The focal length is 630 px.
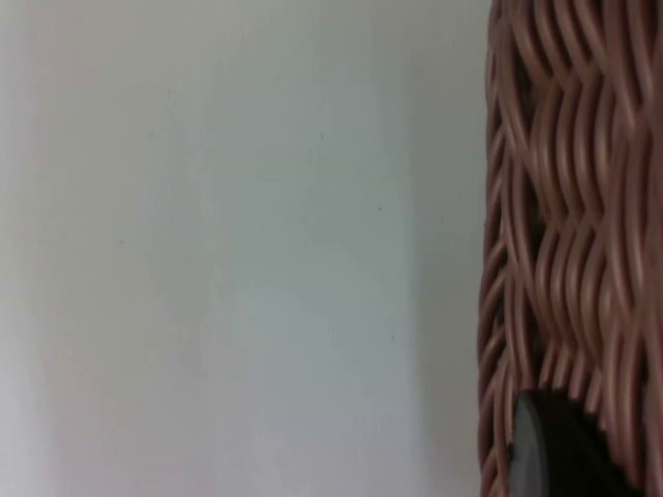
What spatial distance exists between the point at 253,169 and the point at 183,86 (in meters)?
0.04

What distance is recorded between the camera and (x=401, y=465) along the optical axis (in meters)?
0.29

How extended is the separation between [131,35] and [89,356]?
0.12 m

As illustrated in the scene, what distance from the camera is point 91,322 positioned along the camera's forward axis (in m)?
0.23

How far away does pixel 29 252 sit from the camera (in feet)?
0.73

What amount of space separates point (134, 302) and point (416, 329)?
123 millimetres

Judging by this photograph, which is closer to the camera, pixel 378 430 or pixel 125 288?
pixel 125 288

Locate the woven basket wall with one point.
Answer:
[570, 208]

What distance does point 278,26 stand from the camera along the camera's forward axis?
252 millimetres

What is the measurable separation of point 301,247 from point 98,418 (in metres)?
0.10

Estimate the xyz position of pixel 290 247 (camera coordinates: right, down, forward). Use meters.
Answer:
(-0.019, -0.005, 0.260)

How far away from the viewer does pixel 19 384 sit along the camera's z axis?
0.22 m

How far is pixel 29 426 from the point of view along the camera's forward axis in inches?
8.88

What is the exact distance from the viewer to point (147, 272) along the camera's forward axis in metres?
0.24

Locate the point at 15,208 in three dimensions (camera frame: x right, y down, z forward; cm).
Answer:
(-11.0, -1.8, 22.1)

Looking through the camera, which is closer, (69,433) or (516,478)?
(516,478)

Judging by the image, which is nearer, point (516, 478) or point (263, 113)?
point (516, 478)

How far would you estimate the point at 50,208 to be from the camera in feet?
0.74
